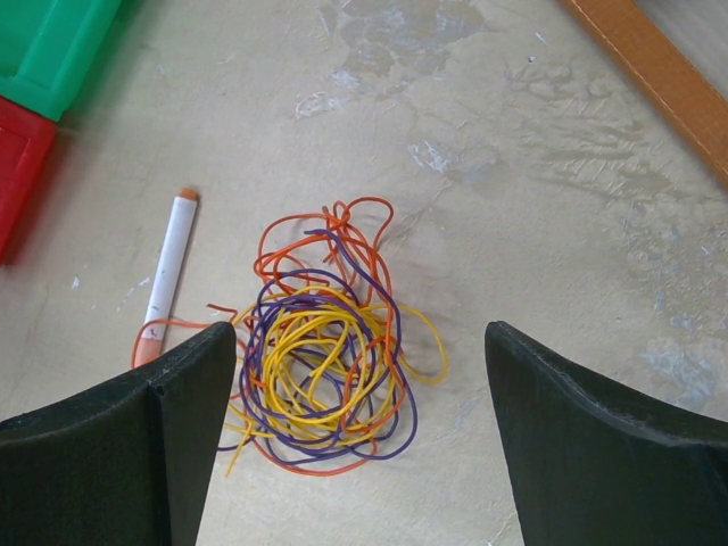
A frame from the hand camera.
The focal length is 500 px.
<question>Say which is nearer to the lens: point column 676, row 222 or point column 148, row 510. Reply in plain English.</question>
<answer>In the depth comparison of point column 676, row 222 and point column 148, row 510, the closer one is point column 148, row 510.</answer>
<question>Give the depth of point column 620, row 126 relative to the camera. (in mm) Reply in plain English.</question>
<answer>In this image, the depth of point column 620, row 126 is roughly 243 mm.</answer>
<question>Work out how far point column 620, row 126 is from point column 422, row 223. (in mm) Reply in plain English.</question>
<answer>As the crow flies, point column 620, row 126 to point column 422, row 223 is 108 mm.</answer>
<question>Measure how far point column 51, row 423 and point column 1, row 330 are from each other. (in mm) Reply in plain English.</question>
<answer>In the real scene, point column 51, row 423 and point column 1, row 330 are separated by 332 mm, point to point.</answer>
<question>Under 180 mm from the camera, point column 51, row 423?</question>
<answer>Yes</answer>
<question>quick q: point column 1, row 330 farther from cam than point column 422, row 223?</question>
<answer>Yes</answer>
<question>How far apart, point to point, are point column 676, row 222 and point column 576, row 26? (in mm) Reply in plain English.</question>
<answer>The distance of point column 676, row 222 from point column 576, row 26 is about 113 mm.</answer>
<question>What's the camera depth reading for point column 576, row 26? (in mm) Reply in plain English.</question>
<answer>From the viewpoint of this photo, point column 576, row 26 is 255 mm away.</answer>
